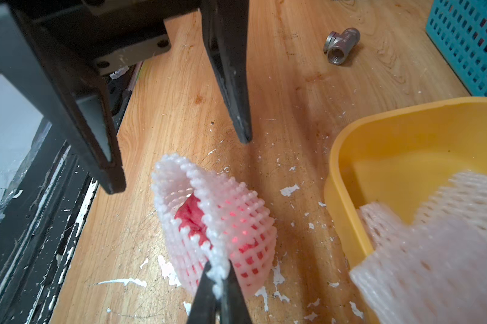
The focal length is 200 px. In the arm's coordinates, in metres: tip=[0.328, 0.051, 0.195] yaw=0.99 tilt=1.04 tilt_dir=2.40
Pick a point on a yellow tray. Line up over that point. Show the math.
Yellow tray: at (397, 154)
Going straight down, the gripper lands at: (220, 271)
Gap right in the image ≈ 0.193 m
Gap up in the image ≈ 0.105 m
Image right, in the arm's axes = (cos(yaw), sin(yaw)) = (cos(0.99), sin(0.99)) = (0.549, 0.836)
Image up, in the arm's axes = (-sin(yaw), cos(yaw)) = (-0.836, 0.549)
Move = gap right × image right + gap up × image up = 0.193 × (0.549, 0.836) + 0.105 × (-0.836, 0.549) = (0.018, 0.219) m
New position = tip + move = (0.328, 0.051) + (0.018, 0.219) = (0.346, 0.270) m
Length of the move = √(0.018² + 0.219²) = 0.220 m
Lined up before the move (within 0.02 m)? 0.220 ≥ 0.02, so no
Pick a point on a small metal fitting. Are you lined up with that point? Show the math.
Small metal fitting: at (341, 43)
Going straight down, the gripper lands at: (220, 271)
Gap right in the image ≈ 0.170 m
Gap up in the image ≈ 0.259 m
Image right, in the arm's axes = (cos(yaw), sin(yaw)) = (cos(0.99), sin(0.99)) = (0.549, 0.836)
Image up, in the arm's axes = (-sin(yaw), cos(yaw)) = (-0.836, 0.549)
Move = gap right × image right + gap up × image up = 0.170 × (0.549, 0.836) + 0.259 × (-0.836, 0.549) = (-0.123, 0.284) m
New position = tip + move = (0.328, 0.051) + (-0.123, 0.284) = (0.205, 0.335) m
Length of the move = √((-0.123)² + 0.284²) = 0.309 m
Lined up (within 0.02 m)? 0.309 ≥ 0.02, so no
